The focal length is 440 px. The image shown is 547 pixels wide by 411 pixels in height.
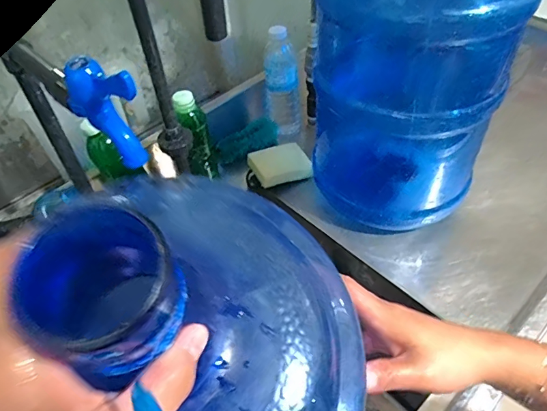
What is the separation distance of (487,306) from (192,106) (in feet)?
1.738

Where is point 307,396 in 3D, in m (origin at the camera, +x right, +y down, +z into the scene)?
(0.018, 0.101, 0.230)

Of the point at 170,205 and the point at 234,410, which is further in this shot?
the point at 170,205

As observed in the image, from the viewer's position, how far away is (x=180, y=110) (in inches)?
27.40

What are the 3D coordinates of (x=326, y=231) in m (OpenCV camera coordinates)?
(0.085, 0.042, 0.700)

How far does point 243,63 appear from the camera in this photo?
89.2 centimetres

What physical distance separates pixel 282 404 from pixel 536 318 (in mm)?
502

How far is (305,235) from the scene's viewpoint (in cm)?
31.1

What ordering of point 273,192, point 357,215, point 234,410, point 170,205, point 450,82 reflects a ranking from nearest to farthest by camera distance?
point 234,410, point 170,205, point 450,82, point 357,215, point 273,192

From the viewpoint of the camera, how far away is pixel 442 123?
0.526m

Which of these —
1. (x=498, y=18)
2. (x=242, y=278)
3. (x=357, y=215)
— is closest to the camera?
(x=242, y=278)

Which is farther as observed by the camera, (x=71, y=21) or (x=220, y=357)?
(x=71, y=21)

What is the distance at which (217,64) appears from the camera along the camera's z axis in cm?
88.2

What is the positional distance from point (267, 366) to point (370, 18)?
373 millimetres

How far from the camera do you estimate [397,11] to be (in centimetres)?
43.9

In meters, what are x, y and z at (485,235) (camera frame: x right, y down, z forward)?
(0.334, 0.048, 0.689)

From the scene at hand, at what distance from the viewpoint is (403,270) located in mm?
649

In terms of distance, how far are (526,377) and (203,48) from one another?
75.6cm

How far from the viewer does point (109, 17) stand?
28.01 inches

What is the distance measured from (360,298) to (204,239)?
14.5 cm

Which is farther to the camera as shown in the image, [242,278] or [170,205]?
[170,205]

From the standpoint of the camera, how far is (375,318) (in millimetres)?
332

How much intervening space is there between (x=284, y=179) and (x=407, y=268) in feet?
0.813
